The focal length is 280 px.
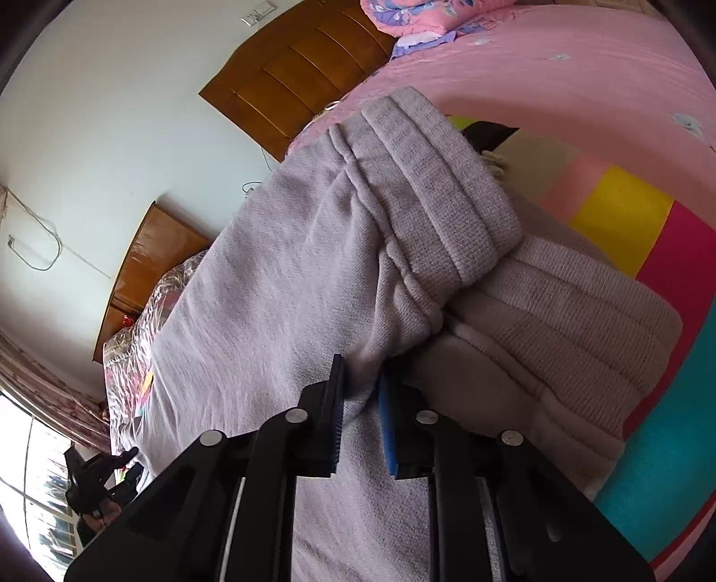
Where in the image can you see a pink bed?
(559, 58)

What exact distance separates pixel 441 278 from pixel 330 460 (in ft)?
0.27

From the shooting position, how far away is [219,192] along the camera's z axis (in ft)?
4.33

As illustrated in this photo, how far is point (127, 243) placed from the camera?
121.4 centimetres

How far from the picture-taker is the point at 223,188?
4.322ft

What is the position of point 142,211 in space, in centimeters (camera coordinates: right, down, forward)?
(-124.1, -48.9, 116.3)

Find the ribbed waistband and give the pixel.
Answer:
(439, 188)

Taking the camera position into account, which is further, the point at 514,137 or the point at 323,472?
the point at 514,137

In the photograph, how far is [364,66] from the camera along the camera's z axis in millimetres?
1035

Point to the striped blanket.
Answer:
[627, 223]

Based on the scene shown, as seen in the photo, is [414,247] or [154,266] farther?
[154,266]

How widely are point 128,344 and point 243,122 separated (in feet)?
4.90

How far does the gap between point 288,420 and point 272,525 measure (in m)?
0.04

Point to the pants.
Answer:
(268, 286)

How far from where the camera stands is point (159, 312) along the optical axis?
1.15 metres

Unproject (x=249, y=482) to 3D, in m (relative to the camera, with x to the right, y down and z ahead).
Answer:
(-0.026, 0.044, 0.051)

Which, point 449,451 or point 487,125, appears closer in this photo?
point 449,451

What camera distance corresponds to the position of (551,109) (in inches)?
10.70

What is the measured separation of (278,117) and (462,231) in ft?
4.45

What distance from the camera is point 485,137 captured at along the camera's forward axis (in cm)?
18.7

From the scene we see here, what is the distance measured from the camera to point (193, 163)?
1165 millimetres
